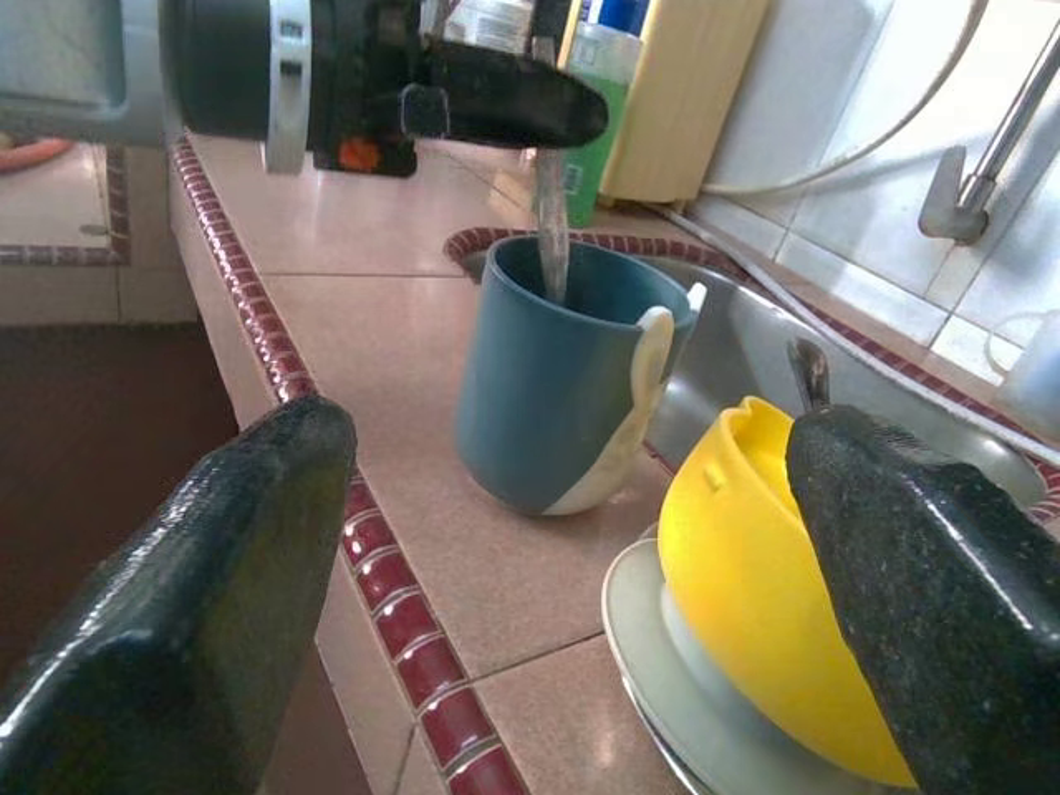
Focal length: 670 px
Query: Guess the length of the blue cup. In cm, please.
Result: 11.6
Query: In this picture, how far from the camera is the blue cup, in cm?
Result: 23.3
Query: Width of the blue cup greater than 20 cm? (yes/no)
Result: No.
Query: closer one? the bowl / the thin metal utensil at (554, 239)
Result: bowl
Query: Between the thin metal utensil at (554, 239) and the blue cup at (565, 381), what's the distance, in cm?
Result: 6.7
